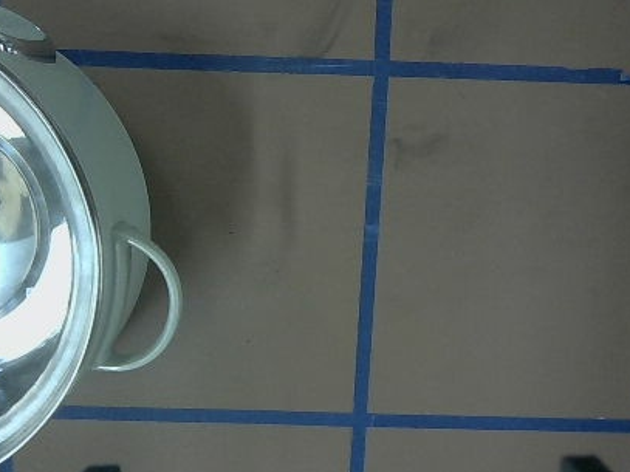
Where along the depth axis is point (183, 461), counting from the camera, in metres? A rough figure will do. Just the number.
0.50

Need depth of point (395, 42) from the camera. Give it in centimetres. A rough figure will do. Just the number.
44

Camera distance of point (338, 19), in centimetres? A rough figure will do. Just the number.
44

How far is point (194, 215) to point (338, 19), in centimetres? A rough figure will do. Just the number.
15

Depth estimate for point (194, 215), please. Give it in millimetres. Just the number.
461

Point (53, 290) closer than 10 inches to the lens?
nope

